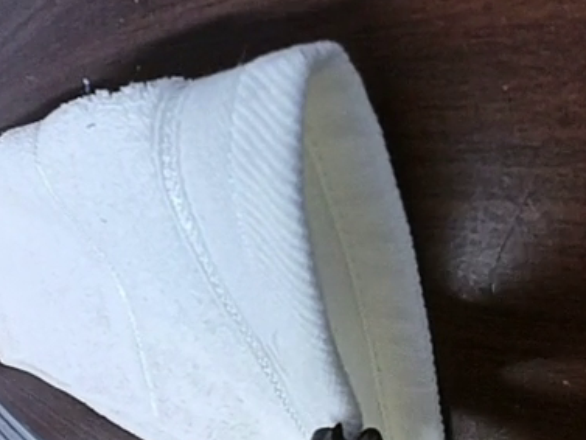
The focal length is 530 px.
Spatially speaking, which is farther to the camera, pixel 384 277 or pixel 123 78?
pixel 123 78

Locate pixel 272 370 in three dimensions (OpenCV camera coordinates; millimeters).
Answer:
(-5, 32, 108)

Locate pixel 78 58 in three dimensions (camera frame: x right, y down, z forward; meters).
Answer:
(-0.073, -0.052, 0.161)

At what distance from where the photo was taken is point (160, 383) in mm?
160

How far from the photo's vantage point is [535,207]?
83 millimetres

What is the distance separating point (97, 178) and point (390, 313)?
0.083 metres

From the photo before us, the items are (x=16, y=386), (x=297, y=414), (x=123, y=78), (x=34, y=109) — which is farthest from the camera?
(x=16, y=386)

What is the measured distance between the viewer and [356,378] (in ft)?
0.314

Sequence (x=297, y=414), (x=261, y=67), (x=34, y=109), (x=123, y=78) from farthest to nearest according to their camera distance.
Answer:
(x=34, y=109) > (x=123, y=78) > (x=297, y=414) > (x=261, y=67)

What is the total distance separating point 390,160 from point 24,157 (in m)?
0.143

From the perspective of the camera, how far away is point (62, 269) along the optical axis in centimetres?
18.2

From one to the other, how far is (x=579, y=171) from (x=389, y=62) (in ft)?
0.130

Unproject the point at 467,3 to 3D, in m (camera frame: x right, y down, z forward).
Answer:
(0.029, -0.037, 0.081)

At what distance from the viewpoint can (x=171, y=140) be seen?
10.0 centimetres

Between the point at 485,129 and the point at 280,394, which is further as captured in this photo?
the point at 280,394

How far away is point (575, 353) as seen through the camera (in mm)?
84

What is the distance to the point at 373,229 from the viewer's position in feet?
0.309

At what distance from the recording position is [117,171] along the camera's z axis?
0.403 feet

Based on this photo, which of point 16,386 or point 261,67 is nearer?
point 261,67

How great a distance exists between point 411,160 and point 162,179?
0.051m

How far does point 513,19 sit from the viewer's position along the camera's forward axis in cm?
7.7

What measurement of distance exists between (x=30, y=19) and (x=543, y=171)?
0.190 m

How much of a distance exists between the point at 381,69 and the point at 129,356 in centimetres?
12.6
